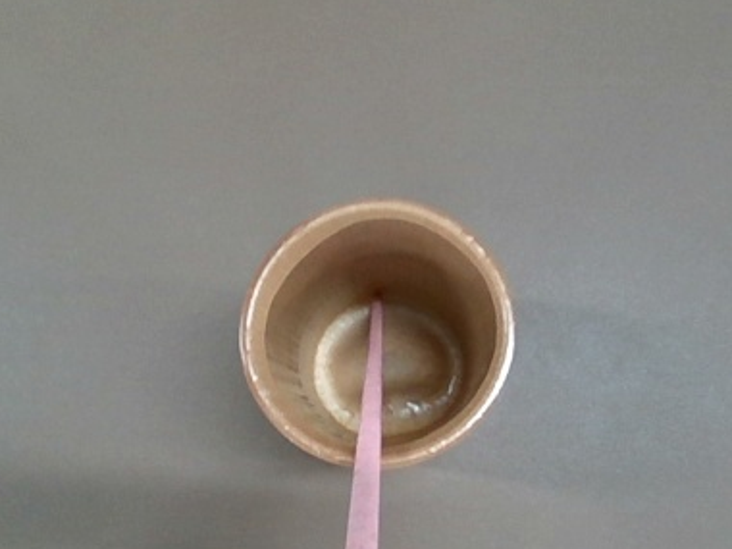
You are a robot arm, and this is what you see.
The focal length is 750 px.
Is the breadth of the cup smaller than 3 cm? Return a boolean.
false
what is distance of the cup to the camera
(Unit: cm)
26.0
